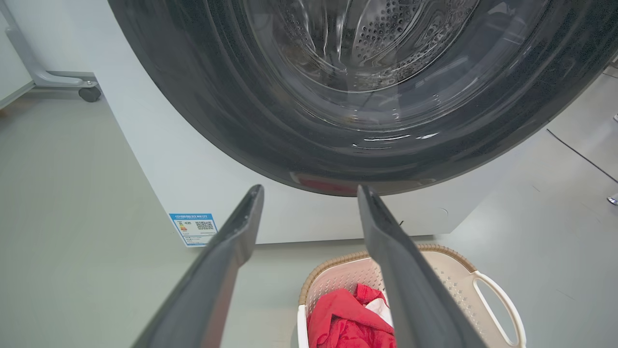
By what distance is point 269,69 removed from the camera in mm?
243

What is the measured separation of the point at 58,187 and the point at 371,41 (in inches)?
30.37

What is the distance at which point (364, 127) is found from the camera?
29.4cm

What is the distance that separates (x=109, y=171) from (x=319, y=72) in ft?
2.121

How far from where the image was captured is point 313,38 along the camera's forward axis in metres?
0.252

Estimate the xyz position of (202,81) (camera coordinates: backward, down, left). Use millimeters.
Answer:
(-223, -98, 102)

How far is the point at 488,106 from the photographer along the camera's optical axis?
0.282 m

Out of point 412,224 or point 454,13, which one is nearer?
point 454,13

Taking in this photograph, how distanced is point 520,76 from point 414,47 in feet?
0.415

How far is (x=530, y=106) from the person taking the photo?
10.70 inches

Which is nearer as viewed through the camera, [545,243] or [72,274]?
[72,274]

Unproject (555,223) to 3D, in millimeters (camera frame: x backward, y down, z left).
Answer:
(-682, 120, -749)

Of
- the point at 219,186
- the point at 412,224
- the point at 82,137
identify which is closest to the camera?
the point at 219,186

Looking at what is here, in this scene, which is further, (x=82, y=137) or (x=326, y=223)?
(x=82, y=137)

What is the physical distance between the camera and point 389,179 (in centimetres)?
31.8

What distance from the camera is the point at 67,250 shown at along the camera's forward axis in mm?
455

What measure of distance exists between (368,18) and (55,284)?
2.198ft

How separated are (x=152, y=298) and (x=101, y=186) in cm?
34.7

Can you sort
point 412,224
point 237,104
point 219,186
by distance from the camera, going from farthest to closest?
point 412,224, point 219,186, point 237,104

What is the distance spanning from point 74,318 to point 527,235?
3.446 feet

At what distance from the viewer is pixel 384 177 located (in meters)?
0.316

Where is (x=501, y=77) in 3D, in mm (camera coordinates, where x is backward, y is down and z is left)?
(-267, -124, -225)

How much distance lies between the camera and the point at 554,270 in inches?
22.25
